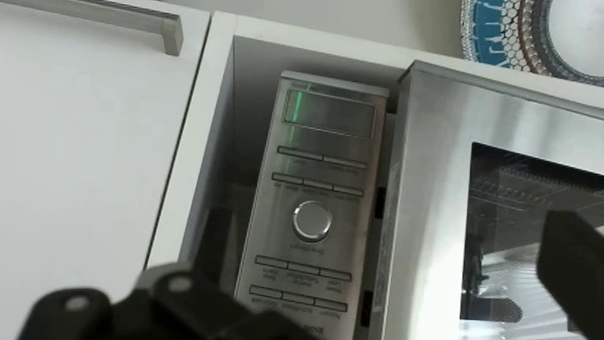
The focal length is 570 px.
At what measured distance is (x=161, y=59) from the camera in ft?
1.405

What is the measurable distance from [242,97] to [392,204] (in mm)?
207

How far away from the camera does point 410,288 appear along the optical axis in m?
0.348

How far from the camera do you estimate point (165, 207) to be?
1.274 ft

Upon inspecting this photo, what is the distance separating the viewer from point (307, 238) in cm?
39.1

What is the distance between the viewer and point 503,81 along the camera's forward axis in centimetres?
44.2

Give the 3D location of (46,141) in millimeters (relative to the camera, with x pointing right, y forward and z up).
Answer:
(-183, 399, 20)

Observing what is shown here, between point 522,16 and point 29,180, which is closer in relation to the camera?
point 29,180

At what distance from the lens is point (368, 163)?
0.414 m

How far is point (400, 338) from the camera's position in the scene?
1.118 ft

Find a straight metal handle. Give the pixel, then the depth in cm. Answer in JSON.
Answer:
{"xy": [63, 10], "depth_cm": 39.2}

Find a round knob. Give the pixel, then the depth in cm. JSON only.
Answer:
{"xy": [311, 221], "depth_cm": 39.4}

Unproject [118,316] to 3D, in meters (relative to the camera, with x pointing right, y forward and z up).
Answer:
(-0.037, 0.112, -0.029)

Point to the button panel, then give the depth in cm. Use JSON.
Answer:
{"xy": [314, 145], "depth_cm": 41.8}

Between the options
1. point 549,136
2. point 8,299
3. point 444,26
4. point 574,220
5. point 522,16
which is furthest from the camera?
point 444,26

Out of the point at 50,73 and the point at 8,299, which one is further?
the point at 50,73

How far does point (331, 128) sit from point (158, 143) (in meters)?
0.128

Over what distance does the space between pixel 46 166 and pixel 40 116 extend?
0.126 feet

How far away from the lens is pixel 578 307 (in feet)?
0.471

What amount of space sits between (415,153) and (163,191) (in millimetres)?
174
